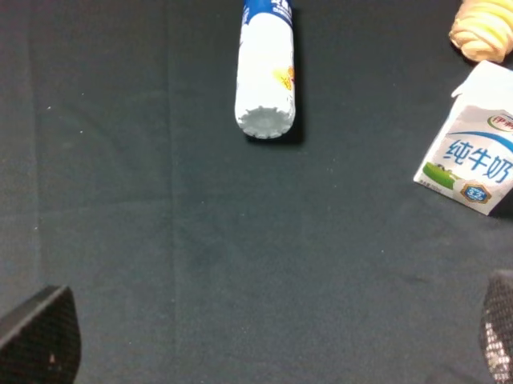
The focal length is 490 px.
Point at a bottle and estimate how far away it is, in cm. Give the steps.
Location: (266, 91)
Opposite edges: (238, 69), (293, 69)
Size in pixels = 293 - 238 = 55 px
Real size ≈ 4.8 cm
Depth = focal length · real size / size in pixels = 490 · 4.8 / 55 = 42.8 cm
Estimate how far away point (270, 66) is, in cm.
40.9
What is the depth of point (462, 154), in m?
0.365
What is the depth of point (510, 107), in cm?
32.2
